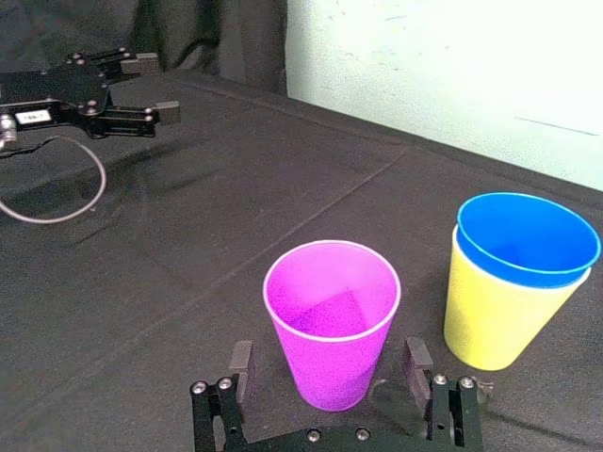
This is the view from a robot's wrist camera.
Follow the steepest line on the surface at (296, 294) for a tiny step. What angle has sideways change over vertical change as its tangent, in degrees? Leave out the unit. 5
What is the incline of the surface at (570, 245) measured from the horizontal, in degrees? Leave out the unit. 77
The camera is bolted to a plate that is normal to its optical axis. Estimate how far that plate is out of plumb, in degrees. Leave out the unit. 38
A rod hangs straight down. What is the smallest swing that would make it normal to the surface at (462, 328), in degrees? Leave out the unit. 83
